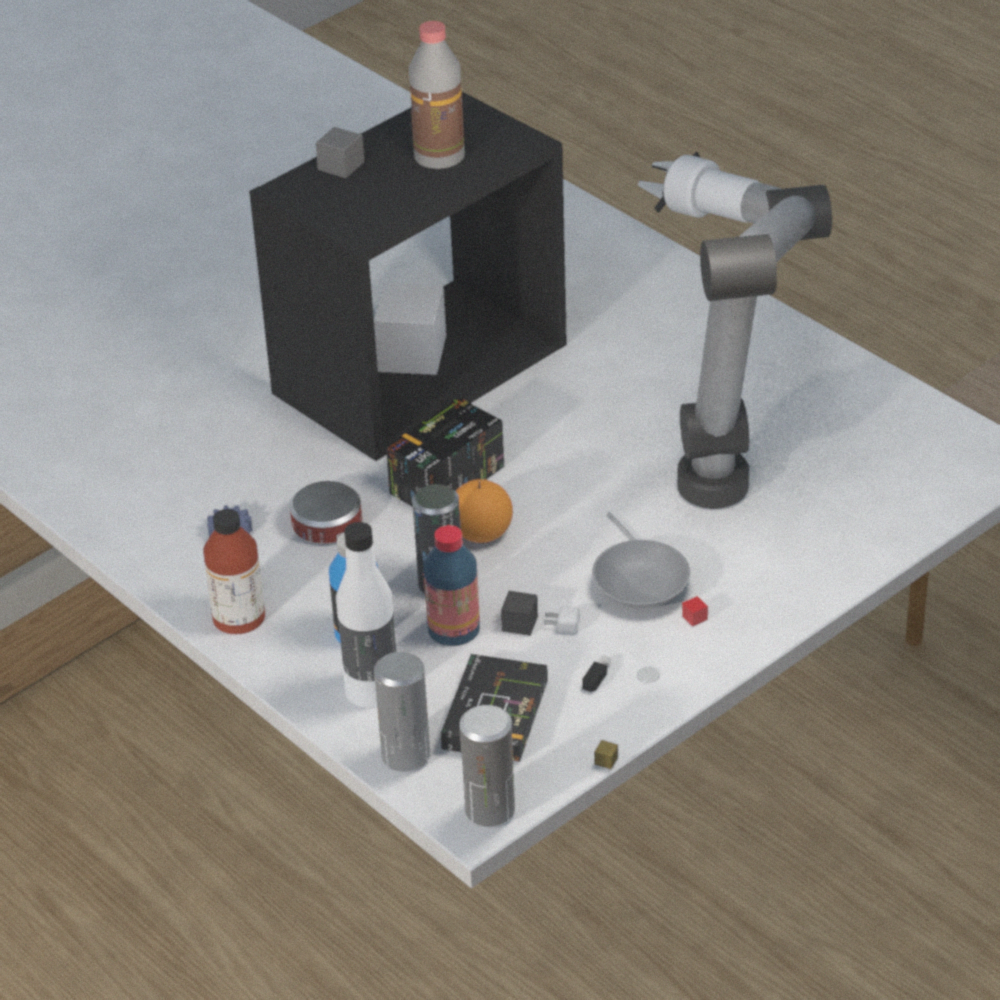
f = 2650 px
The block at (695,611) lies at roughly 2.99 m from the camera.
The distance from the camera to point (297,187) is 3.18 m.
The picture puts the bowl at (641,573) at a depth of 3.07 m.
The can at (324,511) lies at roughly 3.13 m from the camera.
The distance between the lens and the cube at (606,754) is 2.83 m.
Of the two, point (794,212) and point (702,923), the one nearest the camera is point (794,212).
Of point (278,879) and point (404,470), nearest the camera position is point (404,470).
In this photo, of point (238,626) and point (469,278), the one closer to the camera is point (238,626).
